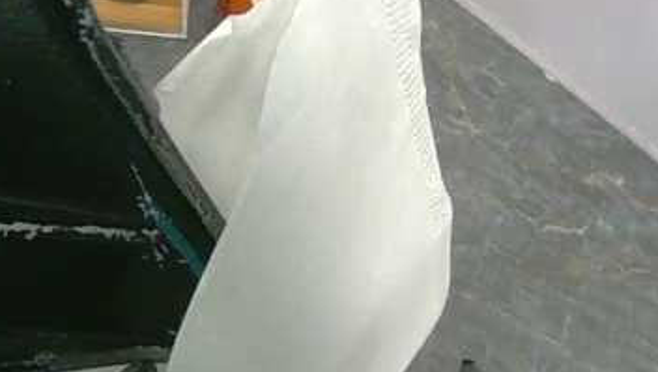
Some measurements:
The camera sees pixel (490, 309) at a depth of 59.3 cm.
Comparing pixel (447, 36) with pixel (599, 333), the object at greater depth is pixel (447, 36).
The distance from the camera to pixel (567, 294) is 61.2 cm.
